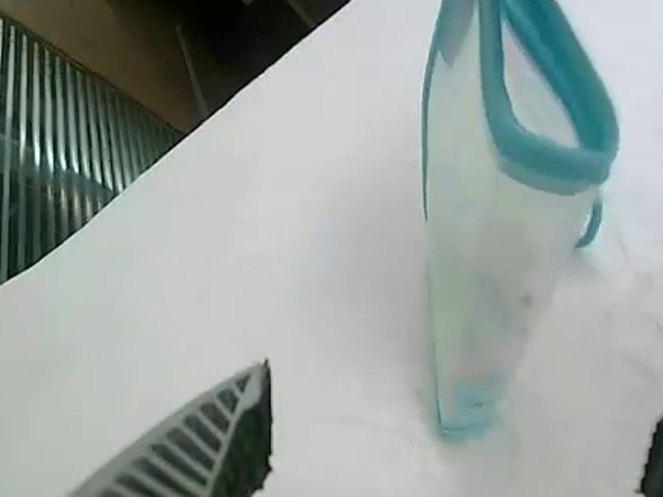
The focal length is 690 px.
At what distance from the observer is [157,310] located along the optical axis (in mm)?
523

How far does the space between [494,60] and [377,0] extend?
1.179 ft

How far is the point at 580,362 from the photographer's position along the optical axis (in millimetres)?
327

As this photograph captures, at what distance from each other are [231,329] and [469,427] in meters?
0.190

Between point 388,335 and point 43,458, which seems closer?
point 388,335

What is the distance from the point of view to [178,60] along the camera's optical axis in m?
1.672

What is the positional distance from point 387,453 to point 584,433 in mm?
101

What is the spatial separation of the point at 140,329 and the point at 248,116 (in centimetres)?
19.3

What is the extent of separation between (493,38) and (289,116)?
34.7 centimetres

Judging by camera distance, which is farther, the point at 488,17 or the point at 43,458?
the point at 43,458

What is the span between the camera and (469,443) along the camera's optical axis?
1.117 ft

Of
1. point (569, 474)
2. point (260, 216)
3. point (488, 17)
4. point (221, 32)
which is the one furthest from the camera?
point (221, 32)

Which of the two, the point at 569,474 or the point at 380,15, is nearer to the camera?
the point at 569,474

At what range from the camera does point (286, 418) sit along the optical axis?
410mm

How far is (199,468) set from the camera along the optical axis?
0.102 meters

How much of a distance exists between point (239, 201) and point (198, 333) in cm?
10.7

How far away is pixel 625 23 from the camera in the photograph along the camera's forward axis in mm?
394

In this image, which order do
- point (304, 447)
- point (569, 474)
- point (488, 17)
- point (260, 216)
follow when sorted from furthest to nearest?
point (260, 216) → point (304, 447) → point (569, 474) → point (488, 17)

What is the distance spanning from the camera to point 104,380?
0.523 m

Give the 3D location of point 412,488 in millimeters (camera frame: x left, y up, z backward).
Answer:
(-41, -120, -347)

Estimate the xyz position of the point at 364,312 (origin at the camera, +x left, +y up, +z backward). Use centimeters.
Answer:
(-2.0, -3.8, -41.2)

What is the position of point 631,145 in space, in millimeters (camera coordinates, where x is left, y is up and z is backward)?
(-154, 53, -360)

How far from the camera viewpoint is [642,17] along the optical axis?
38.9 cm
